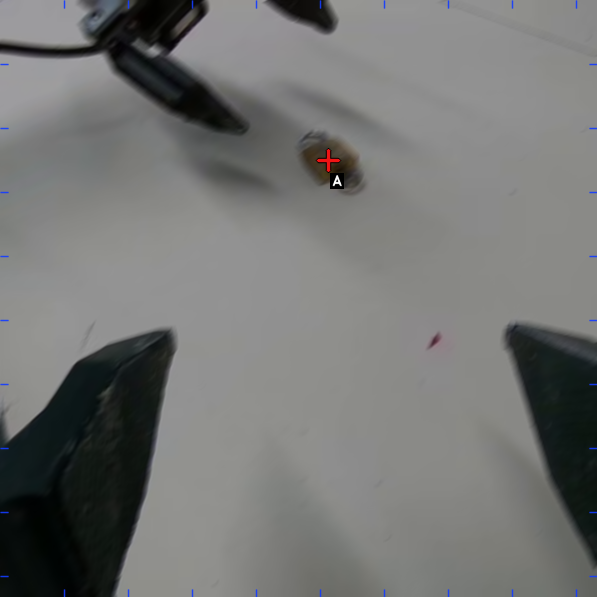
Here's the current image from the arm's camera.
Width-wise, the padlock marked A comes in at 2.5 cm.
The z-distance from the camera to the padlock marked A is 26.1 cm.
